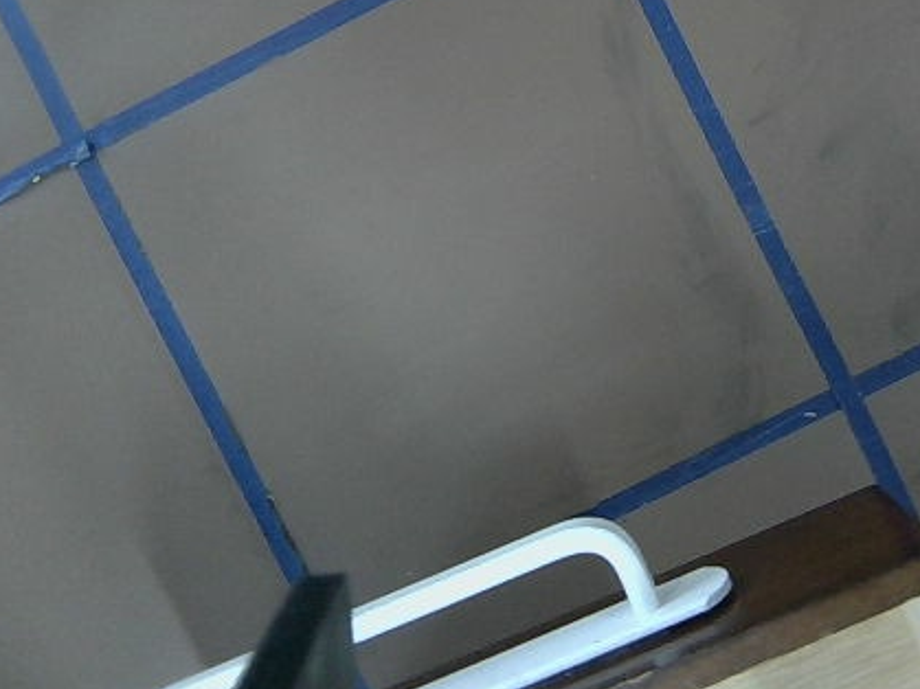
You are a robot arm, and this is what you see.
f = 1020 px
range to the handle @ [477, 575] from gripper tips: 14.8 centimeters
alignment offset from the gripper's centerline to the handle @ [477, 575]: left: 4.2 centimeters, down: 5.8 centimeters
